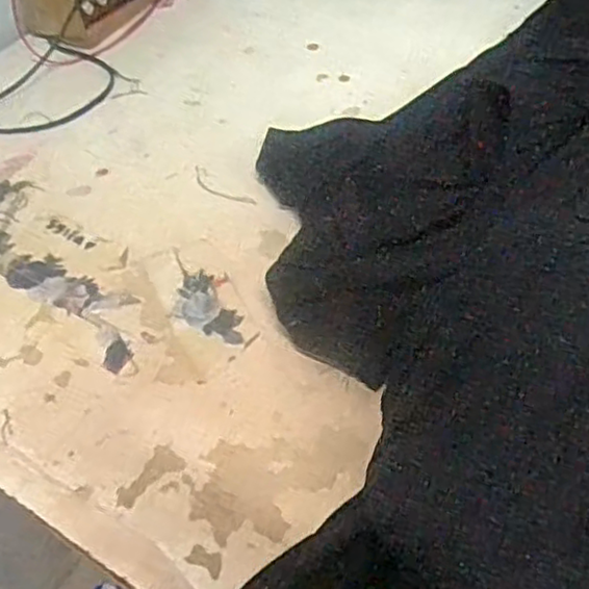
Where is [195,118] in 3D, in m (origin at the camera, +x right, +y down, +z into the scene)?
(-0.080, -0.141, 0.555)

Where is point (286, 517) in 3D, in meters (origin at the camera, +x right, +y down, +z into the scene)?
(-0.004, 0.107, 0.347)

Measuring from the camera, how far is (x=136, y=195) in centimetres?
50.4

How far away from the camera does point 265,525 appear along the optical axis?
0.346 meters

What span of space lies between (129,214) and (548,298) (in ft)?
0.927

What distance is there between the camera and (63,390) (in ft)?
1.333

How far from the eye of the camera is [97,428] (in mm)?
388

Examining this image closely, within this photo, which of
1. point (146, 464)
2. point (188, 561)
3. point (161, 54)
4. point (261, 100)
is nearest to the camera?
point (188, 561)

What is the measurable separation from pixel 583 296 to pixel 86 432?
10.72 inches

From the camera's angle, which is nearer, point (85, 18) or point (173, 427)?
point (173, 427)

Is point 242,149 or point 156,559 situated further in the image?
point 242,149

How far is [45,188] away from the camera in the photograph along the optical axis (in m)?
0.515

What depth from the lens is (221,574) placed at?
0.332 metres

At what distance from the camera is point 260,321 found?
0.420m

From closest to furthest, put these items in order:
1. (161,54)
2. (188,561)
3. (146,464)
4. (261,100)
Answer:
(188,561)
(146,464)
(261,100)
(161,54)

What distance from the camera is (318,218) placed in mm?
418

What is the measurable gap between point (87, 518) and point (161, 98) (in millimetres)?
351

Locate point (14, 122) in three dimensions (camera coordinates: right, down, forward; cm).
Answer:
(-22.9, -14.1, 56.9)

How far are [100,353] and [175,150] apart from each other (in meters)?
0.185

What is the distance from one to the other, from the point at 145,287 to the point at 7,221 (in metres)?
0.128

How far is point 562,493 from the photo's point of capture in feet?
1.030

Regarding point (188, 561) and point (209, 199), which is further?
point (209, 199)

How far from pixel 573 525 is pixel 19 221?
1.303 feet
